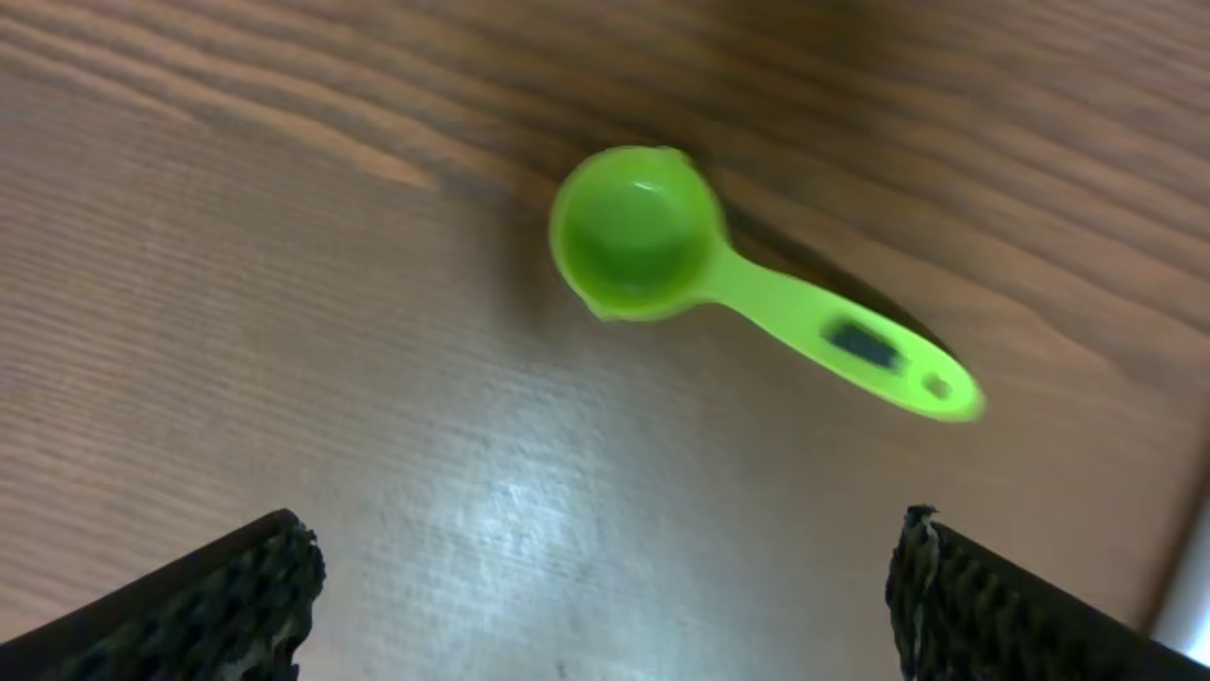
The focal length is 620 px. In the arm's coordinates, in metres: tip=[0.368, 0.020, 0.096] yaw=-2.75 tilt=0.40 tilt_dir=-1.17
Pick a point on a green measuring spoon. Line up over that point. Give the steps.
Green measuring spoon: pixel (649, 261)
Going straight down, the gripper lands at: (607, 427)
Error right in the image ≈ 0.012 m
Error up in the image ≈ 0.051 m
Image right, in the arm's axes = (cos(yaw), sin(yaw)) = (cos(-2.75), sin(-2.75)) = (-0.924, -0.382)
Image up, in the arm's axes = (-sin(yaw), cos(yaw)) = (0.382, -0.924)
Move = error right * image right + error up * image up = 0.012 * (-0.924, -0.382) + 0.051 * (0.382, -0.924) = (0.008, -0.052) m
New position = tip + move = (0.368, 0.020) + (0.008, -0.052) = (0.376, -0.032) m
Distance to move = sqrt(0.008^2 + (-0.052)^2) = 0.053 m
Lined up to begin with (within 0.02 m)? 0.053 >= 0.02, so no
